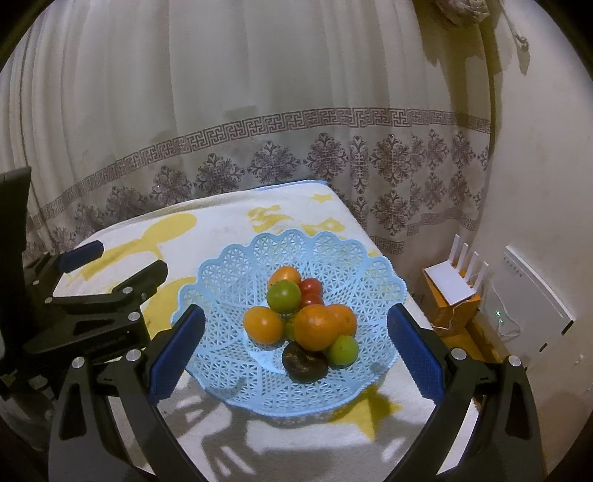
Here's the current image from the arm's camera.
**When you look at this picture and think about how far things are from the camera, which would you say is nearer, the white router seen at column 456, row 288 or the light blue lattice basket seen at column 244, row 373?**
light blue lattice basket

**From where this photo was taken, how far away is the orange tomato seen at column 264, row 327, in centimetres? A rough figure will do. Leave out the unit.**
20

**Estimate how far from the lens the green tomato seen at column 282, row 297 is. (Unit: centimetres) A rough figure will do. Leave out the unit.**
21

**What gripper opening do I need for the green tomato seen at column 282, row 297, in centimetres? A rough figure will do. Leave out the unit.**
3

